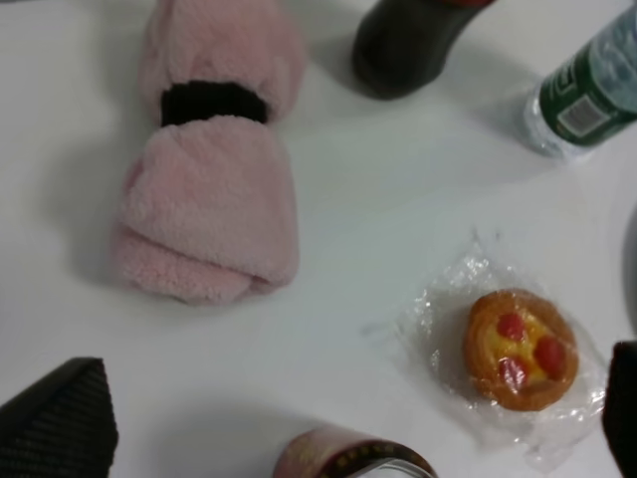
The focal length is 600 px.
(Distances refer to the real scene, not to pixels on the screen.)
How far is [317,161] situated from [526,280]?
5.86 inches

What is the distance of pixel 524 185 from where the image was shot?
1.295 feet

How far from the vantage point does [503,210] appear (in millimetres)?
386

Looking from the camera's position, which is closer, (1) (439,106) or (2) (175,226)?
(2) (175,226)

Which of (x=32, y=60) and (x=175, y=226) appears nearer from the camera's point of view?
(x=175, y=226)

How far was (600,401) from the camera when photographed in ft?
1.20

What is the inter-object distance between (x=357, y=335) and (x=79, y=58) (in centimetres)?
22.4

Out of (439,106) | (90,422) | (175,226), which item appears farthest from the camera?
(439,106)

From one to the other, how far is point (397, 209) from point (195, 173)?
14.7cm

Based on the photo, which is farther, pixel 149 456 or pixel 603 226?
pixel 603 226

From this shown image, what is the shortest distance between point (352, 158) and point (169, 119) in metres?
0.11

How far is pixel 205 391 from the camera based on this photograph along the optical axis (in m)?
0.32

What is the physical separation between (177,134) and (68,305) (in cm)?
11.0

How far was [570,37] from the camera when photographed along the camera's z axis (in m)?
0.43

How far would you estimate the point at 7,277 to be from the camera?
1.016 feet

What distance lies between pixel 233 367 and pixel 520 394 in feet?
0.51

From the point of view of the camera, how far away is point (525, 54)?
1.385 ft

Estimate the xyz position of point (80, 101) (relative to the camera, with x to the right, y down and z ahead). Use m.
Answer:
(-0.137, -0.079, 0.342)

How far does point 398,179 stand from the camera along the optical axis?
1.230 ft

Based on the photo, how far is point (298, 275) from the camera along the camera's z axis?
1.130 ft

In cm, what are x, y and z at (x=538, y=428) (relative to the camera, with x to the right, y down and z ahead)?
(12.4, 10.8, 35.3)

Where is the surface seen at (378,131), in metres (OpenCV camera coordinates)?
(0.034, -0.070, 0.381)

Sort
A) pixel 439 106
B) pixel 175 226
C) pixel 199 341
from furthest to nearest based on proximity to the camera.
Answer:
pixel 439 106 > pixel 199 341 > pixel 175 226
